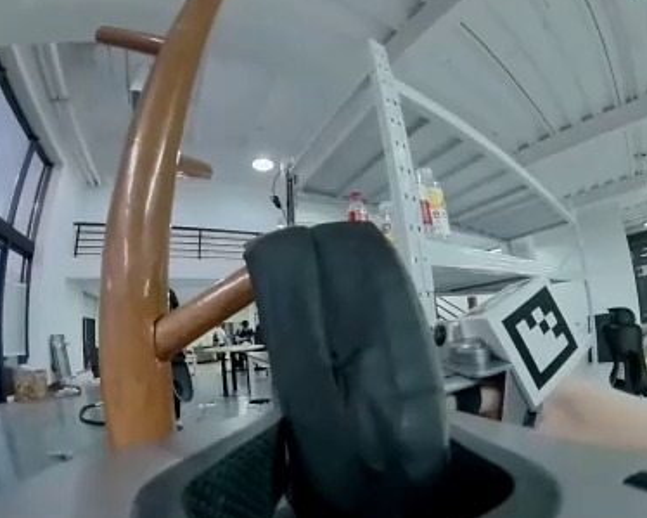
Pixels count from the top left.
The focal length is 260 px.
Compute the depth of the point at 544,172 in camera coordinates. About 2712mm.
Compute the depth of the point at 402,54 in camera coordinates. About 1287mm.
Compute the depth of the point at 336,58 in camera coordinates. About 1541mm.
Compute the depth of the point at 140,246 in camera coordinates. About 115mm.
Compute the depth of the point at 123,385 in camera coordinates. About 96mm.
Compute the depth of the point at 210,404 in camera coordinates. About 3253mm.
